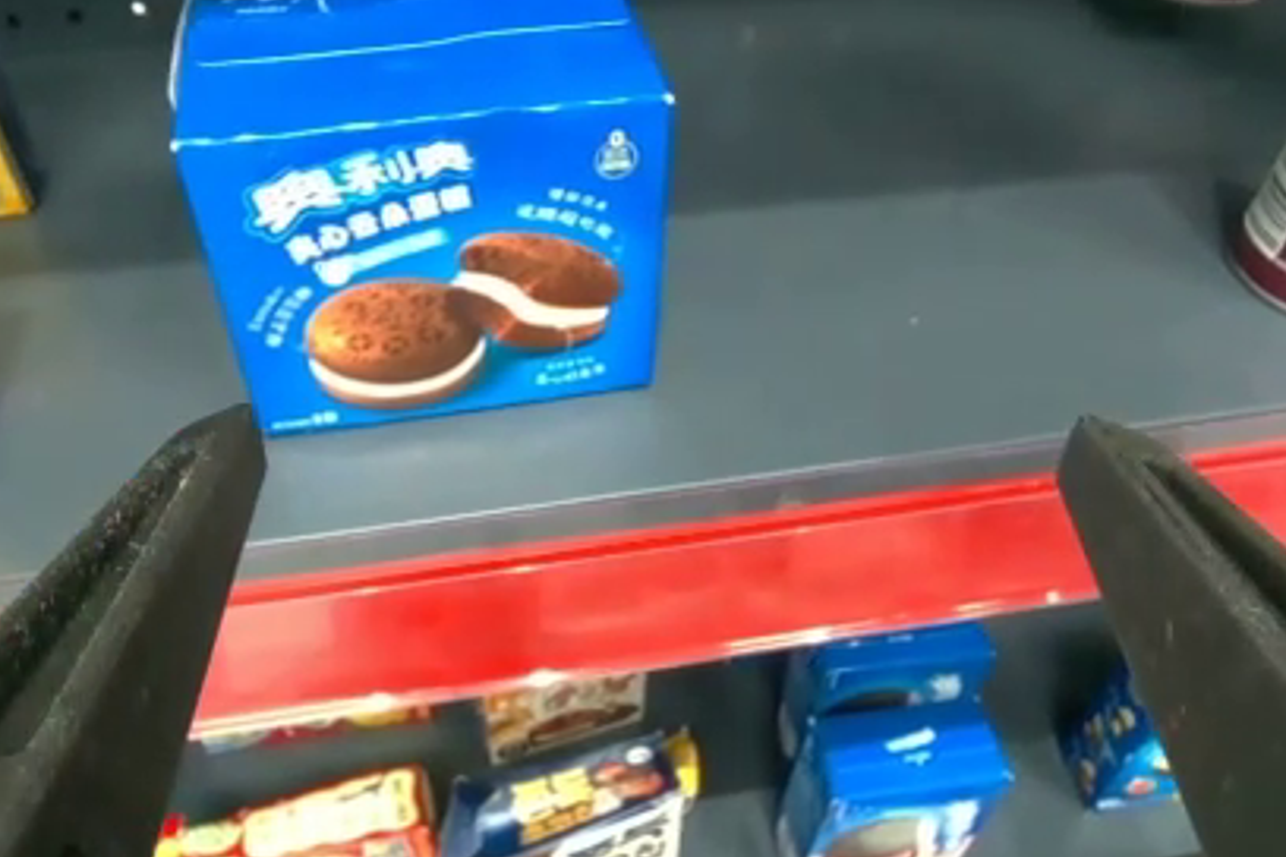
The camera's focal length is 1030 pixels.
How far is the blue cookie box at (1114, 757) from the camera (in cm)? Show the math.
Real size ≈ 6.7 cm
Endpoints: (1091, 704), (1135, 805)
Size in pixels = √((1135 - 1091)² + (805 - 704)²) = 110 px
Depth = focal length × real size / size in pixels = 1030 × 6.7 / 110 = 62.7 cm
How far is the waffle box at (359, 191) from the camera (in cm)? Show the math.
Real size ≈ 10.8 cm
Endpoints: (192, 214), (667, 150)
Size in pixels = √((667 - 192)² + (214 - 150)²) = 479 px
Depth = focal length × real size / size in pixels = 1030 × 10.8 / 479 = 23.2 cm
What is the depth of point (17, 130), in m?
0.353
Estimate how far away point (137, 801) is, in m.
0.089
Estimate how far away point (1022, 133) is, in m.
0.388
